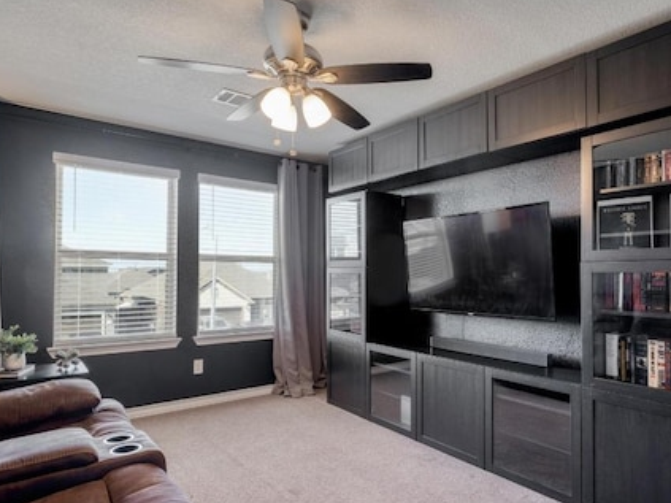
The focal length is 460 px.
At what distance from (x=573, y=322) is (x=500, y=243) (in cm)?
70

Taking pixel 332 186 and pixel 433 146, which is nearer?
pixel 433 146

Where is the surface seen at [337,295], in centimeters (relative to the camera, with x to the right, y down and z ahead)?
(2, 43, 438)

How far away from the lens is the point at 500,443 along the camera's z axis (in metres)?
2.78

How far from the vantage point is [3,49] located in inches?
111

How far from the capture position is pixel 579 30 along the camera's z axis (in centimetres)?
234

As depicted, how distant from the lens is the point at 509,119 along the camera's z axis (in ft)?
9.45

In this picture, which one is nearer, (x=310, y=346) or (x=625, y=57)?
(x=625, y=57)

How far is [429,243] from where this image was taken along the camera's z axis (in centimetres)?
363

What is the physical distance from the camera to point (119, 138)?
4.16 metres

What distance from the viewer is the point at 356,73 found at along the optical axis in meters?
2.22

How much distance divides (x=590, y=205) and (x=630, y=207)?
189 mm

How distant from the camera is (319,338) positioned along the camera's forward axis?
503 centimetres

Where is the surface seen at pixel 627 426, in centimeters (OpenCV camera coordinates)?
(149, 89, 219)

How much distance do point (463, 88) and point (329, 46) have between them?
1.02 metres

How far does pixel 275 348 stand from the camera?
4.76 meters

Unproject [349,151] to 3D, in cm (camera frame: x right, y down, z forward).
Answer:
(14, -92, 431)

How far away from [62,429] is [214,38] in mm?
2092

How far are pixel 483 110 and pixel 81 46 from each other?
244cm

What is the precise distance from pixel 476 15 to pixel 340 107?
0.81 m

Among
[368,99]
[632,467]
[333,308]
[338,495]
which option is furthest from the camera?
[333,308]

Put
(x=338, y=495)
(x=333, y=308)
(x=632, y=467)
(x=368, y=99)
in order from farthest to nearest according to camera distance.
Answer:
1. (x=333, y=308)
2. (x=368, y=99)
3. (x=338, y=495)
4. (x=632, y=467)
